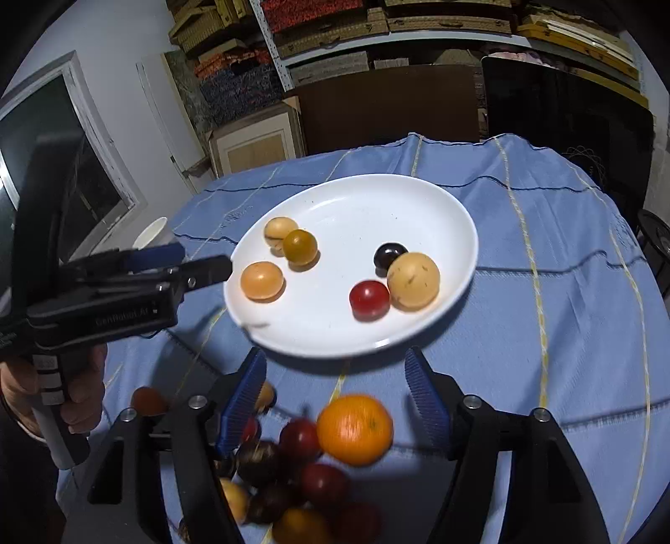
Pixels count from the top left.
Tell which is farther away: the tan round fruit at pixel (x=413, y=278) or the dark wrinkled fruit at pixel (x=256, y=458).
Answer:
tan round fruit
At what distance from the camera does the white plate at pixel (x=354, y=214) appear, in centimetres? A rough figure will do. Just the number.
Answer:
31
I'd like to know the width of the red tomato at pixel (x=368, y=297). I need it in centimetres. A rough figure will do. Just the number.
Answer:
3
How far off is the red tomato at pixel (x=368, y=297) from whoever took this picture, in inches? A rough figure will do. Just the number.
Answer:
8
